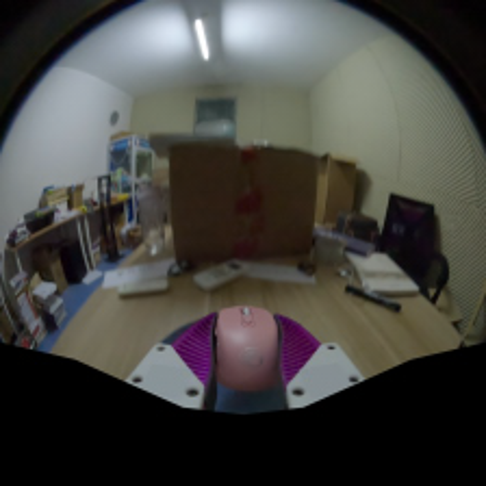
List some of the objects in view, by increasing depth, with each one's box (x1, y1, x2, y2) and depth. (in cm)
- black marker pen: [345, 284, 401, 312]; 32.4 cm
- white notebook: [345, 252, 419, 295]; 39.7 cm
- white paper sheet: [104, 258, 176, 289]; 45.6 cm
- white paper sheet: [245, 263, 317, 284]; 46.6 cm
- cardboard box: [169, 143, 317, 263]; 46.8 cm
- clear plastic bottle: [137, 178, 165, 256]; 52.0 cm
- cardboard box: [315, 154, 356, 228]; 188.8 cm

